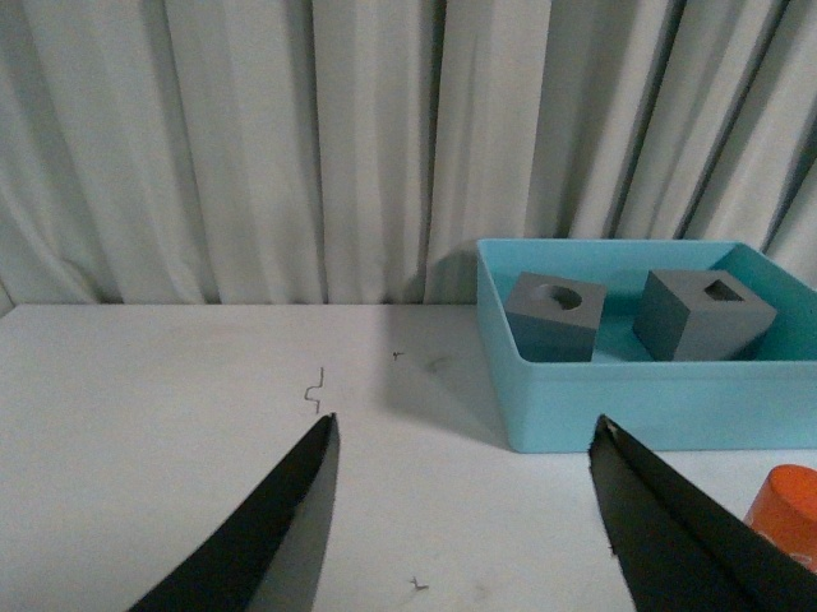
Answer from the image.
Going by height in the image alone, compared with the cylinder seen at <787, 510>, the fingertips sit higher.
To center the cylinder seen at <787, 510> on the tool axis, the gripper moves 21.3 cm to the right and 17.8 cm down.
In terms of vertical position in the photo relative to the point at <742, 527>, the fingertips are further up.
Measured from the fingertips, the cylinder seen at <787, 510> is 30.2 cm away.
